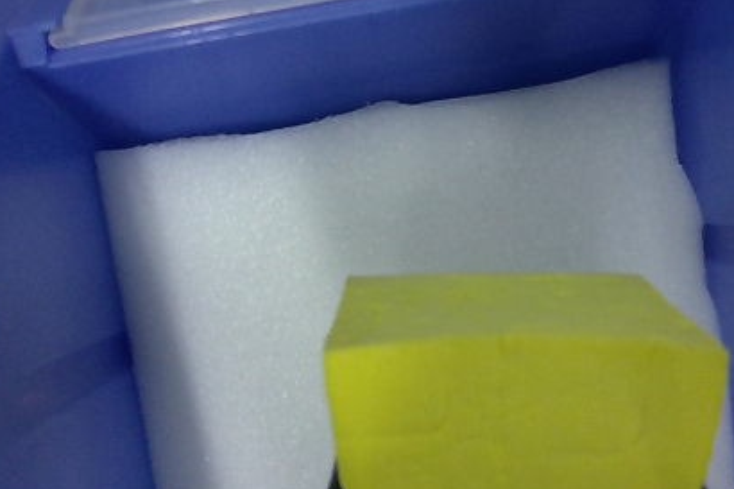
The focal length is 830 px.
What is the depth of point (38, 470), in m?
0.185
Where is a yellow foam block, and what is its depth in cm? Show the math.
Pixel: (523, 420)
Edge pixels: (339, 451), (709, 451)
Apparent size = 709 − 339 = 370 px
Actual size ≈ 5.8 cm
Depth = focal length × actual size / apparent size = 830 × 5.8 / 370 = 13.0 cm
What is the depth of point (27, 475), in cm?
18.1
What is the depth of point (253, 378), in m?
0.241
